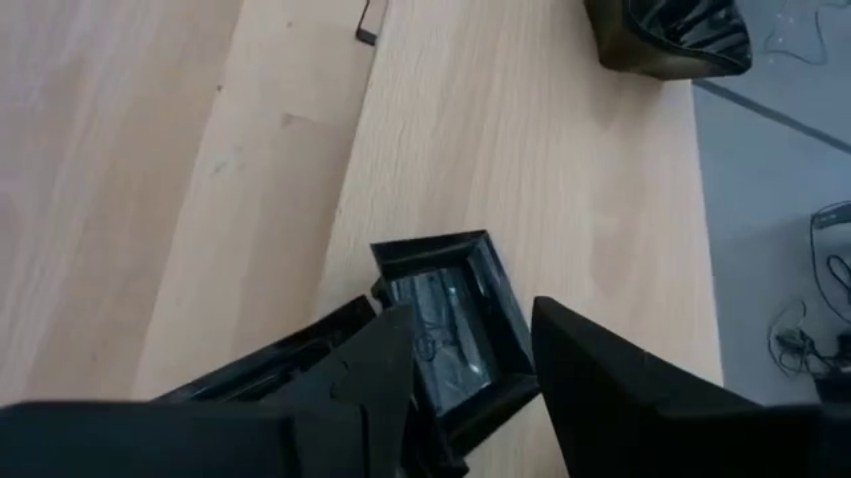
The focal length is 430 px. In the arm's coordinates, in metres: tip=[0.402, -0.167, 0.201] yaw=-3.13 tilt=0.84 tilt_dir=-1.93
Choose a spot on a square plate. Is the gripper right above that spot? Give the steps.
Square plate: pixel (452, 325)
Going straight down, the gripper lands at: (329, 381)
Gap right in the image ~ 0.011 m
Gap up in the image ~ 0.005 m
Image right, in the arm's axes = (cos(yaw), sin(yaw)) = (cos(-3.13), sin(-3.13)) = (-1.000, -0.012)
Image up, in the arm's axes = (-sin(yaw), cos(yaw)) = (0.012, -1.000)
Move = gap right * image right + gap up * image up = 0.011 * (-1.000, -0.012) + 0.005 * (0.012, -1.000) = (-0.011, -0.005) m
Goal = tip + move = (0.402, -0.167) + (-0.011, -0.005) = (0.391, -0.172) m
Length of the move = sqrt((-0.011)**2 + (-0.005)**2) = 0.012 m
Lined up (within 0.02 m)? 0.012 < 0.02, so yes
